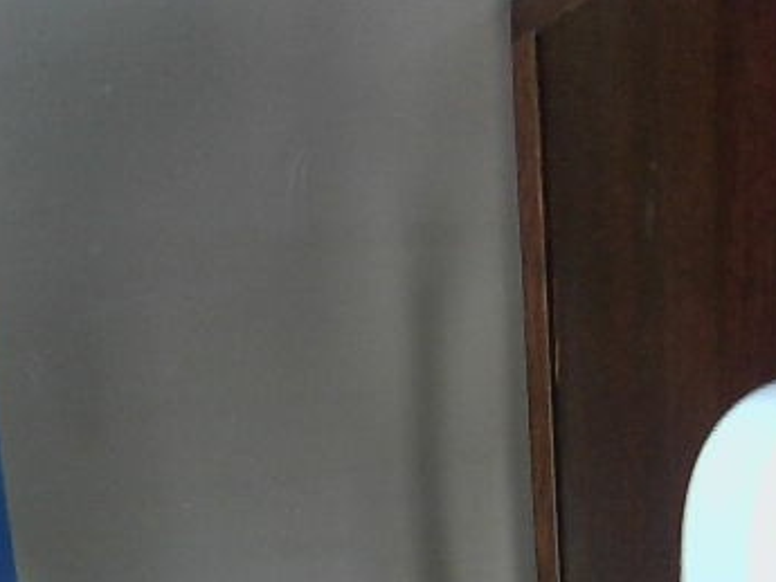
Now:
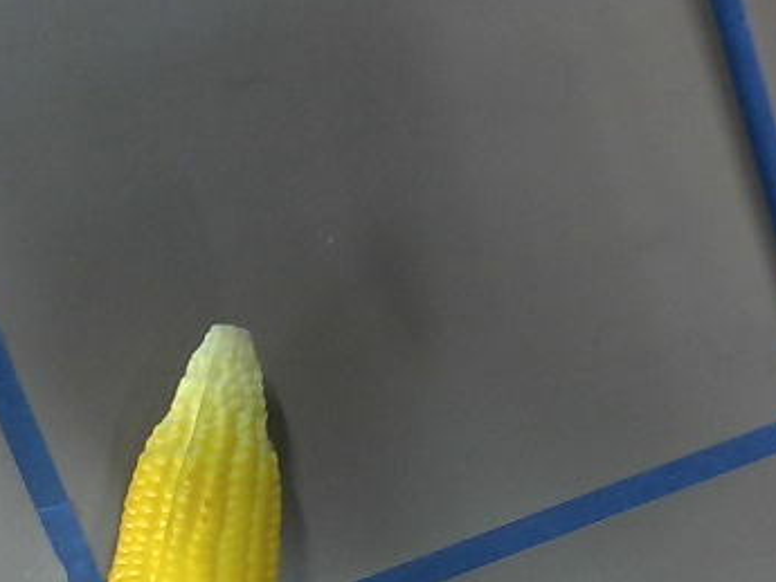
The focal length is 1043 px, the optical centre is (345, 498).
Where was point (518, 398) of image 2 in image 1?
out of view
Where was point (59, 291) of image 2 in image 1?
out of view
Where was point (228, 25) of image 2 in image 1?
out of view
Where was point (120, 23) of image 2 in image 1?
out of view
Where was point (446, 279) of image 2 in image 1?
out of view
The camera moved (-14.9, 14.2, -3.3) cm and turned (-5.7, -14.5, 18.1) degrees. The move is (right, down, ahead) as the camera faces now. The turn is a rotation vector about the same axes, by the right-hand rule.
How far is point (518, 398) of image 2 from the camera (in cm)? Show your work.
Same point in image 1: out of view, so can't triangulate
Depth by eye ≈ 29.7 cm
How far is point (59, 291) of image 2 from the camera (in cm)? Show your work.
Same point in image 1: out of view, so can't triangulate
Depth by eye ≈ 27.6 cm
